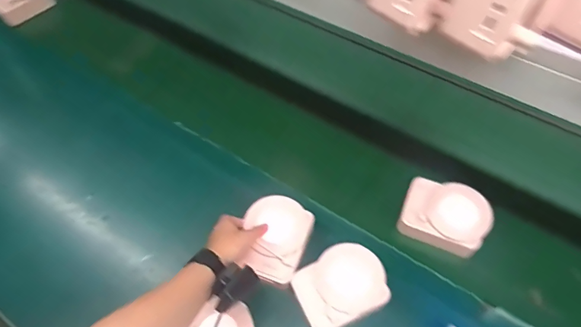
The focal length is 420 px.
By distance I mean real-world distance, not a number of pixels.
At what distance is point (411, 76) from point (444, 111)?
0.105 meters

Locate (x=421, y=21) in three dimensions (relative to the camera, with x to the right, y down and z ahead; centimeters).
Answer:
(9.5, -10.3, 30.5)

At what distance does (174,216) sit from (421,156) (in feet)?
1.820

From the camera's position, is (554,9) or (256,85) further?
(256,85)

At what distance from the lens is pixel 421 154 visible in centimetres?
94.1

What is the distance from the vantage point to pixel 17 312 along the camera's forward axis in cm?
139.0

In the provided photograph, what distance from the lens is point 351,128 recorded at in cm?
95.8

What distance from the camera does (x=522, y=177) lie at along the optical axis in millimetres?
859

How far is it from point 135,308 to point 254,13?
0.589 meters

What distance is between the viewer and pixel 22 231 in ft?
4.308

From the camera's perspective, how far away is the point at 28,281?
138.3 cm

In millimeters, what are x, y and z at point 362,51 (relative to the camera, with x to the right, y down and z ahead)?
(156, -242, 907)

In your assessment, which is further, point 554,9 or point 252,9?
point 252,9

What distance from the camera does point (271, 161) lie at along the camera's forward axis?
36.88 inches

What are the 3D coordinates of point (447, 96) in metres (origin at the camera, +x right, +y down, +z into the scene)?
(0.339, -0.144, 0.900)

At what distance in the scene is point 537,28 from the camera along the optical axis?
0.284 meters

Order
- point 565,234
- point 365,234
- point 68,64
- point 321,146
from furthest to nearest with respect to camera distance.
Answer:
1. point 68,64
2. point 321,146
3. point 565,234
4. point 365,234

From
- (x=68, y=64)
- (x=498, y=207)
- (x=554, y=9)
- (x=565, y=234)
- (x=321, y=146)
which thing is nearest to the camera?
(x=554, y=9)

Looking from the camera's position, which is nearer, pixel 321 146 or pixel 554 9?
pixel 554 9

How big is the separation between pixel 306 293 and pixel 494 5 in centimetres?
48.6

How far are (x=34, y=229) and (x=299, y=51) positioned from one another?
1039 mm

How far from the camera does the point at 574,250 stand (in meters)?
0.754

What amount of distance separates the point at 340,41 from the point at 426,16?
61.4 centimetres
